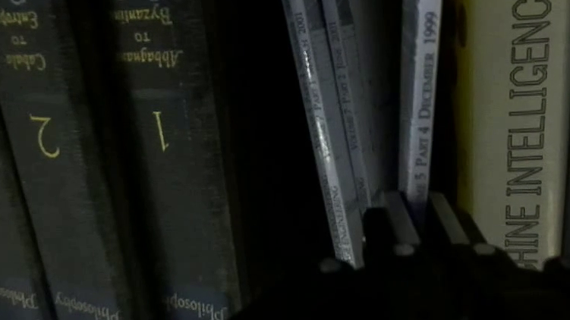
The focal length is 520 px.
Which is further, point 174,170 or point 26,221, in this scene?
point 26,221

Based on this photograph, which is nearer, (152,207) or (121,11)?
(121,11)

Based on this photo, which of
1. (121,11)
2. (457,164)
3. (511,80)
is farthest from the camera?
(457,164)

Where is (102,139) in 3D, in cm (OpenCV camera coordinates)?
(-6.9, -0.8, 20.3)

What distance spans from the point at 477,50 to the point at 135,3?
135 mm

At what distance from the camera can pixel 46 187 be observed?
215 mm

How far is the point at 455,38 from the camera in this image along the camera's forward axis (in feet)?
0.722

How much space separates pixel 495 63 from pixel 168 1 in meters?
0.132

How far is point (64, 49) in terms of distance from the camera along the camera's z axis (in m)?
0.188

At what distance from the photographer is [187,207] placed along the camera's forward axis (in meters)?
0.207

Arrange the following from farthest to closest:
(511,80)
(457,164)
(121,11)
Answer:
(457,164), (511,80), (121,11)

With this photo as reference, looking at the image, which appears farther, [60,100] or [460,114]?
[460,114]

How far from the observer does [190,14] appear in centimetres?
17.9

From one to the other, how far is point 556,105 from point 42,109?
0.204 m

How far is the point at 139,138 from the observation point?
20.4 centimetres

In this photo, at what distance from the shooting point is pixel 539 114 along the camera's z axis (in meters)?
0.213

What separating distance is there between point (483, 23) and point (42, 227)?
0.202 m

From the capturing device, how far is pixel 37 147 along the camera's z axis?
208 millimetres

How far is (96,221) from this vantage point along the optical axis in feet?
0.692

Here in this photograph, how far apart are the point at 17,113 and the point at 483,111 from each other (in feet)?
0.621

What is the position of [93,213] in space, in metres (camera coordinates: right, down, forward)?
(-0.075, 0.021, 0.209)

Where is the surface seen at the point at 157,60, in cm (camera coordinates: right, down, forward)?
(-4.5, -3.6, 18.9)
